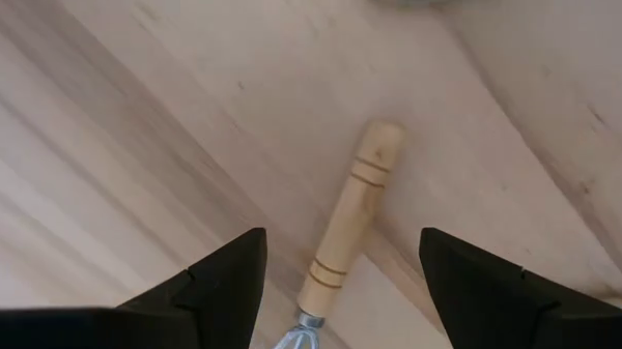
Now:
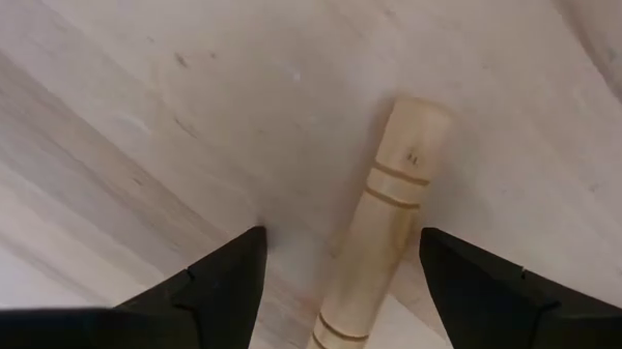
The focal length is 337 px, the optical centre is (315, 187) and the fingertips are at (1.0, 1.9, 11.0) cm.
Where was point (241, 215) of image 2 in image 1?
[266, 189]
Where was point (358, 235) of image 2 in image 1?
[343, 203]
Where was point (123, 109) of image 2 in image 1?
[203, 115]
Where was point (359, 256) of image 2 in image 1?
[343, 217]
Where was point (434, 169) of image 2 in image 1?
[394, 163]
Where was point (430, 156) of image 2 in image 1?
[391, 155]
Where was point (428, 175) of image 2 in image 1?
[390, 166]
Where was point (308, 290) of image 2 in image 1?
[305, 245]
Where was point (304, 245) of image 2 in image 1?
[304, 211]
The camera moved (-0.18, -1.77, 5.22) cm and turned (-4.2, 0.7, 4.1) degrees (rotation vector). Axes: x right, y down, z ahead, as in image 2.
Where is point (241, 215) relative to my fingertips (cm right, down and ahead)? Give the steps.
Same point in image 1: (266, 189)
Lens distortion: small
Without the rotation = (266, 189) rotated by (4.2, -0.7, -4.1) degrees = (261, 168)
Shift in y = 168 - 215 = -47 px
Pixels from centre = 168 - 187 = -19 px
Depth = (focal length × move down - pixels from centre × move ahead) / shift = (337 × (-1.77) - (-19) × 5.22) / (-47) = (-596.49 - (-99.18)) / (-47) = -497.31 / (-47) = 10.6 cm
Right of the camera = (x - centre x) × depth / focal length = (241 - 315) × 10.6 / 337 = -2.3 cm
Down from the camera = (y - centre y) × depth / focal length = (215 - 187) × 10.6 / 337 = 0.9 cm
From the fingertips = (right, down, depth) - fingertips = (-2.3, 0.9, 10.6) - (1.0, 1.9, 11.0) = (-3.3, -1.0, -0.4) cm
Is that point where the fingertips would close? maybe
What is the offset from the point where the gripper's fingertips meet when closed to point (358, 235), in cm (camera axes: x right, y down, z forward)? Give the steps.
Same point in image 1: (343, 203)
Lens distortion: small
Without the rotation = (343, 203) rotated by (4.2, -0.7, -4.1) degrees = (339, 176)
Shift in y = 176 - 235 = -59 px
Pixels from centre = 176 - 187 = -11 px
Depth = (focal length × move down - pixels from centre × move ahead) / shift = (337 × (-1.77) - (-11) × 5.22) / (-59) = (-596.49 - (-57.42)) / (-59) = -539.07 / (-59) = 9.1 cm
Right of the camera = (x - centre x) × depth / focal length = (358 - 315) × 9.1 / 337 = 1.2 cm
Down from the camera = (y - centre y) × depth / focal length = (235 - 187) × 9.1 / 337 = 1.3 cm
From the fingertips = (right, down, depth) - fingertips = (1.2, 1.3, 9.1) - (1.0, 1.9, 11.0) = (0.2, -0.6, -1.9) cm
Is that point where the fingertips would close? maybe
